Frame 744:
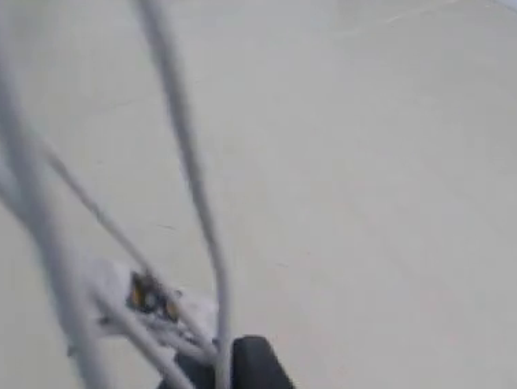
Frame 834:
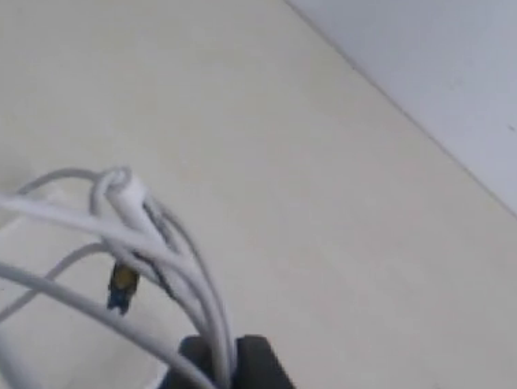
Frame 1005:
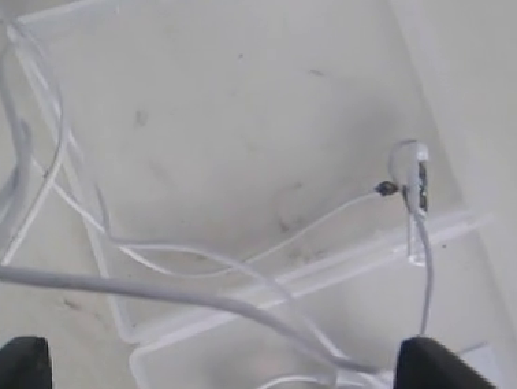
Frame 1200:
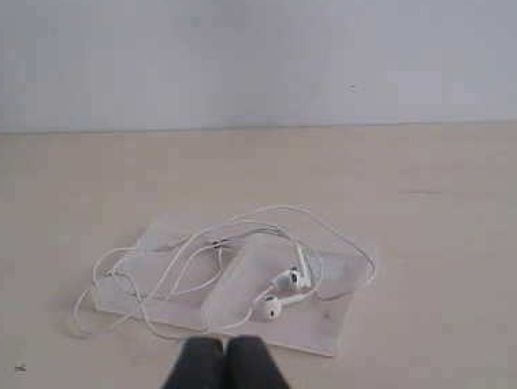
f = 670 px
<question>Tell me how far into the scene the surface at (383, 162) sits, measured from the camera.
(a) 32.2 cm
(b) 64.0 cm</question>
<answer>b</answer>
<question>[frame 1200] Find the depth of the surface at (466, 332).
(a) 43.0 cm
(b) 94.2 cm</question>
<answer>a</answer>
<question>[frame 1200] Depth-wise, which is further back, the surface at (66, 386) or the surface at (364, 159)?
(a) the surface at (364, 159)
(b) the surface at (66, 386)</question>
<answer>a</answer>
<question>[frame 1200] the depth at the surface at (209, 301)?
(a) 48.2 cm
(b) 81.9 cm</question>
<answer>a</answer>
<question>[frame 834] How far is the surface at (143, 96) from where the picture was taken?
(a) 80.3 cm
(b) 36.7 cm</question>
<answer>b</answer>
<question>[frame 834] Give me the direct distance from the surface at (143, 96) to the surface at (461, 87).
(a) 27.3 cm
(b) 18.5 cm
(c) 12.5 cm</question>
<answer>b</answer>
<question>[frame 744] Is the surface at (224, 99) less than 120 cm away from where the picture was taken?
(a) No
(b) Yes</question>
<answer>b</answer>
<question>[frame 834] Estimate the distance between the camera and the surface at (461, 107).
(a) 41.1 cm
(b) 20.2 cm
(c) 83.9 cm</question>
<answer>a</answer>
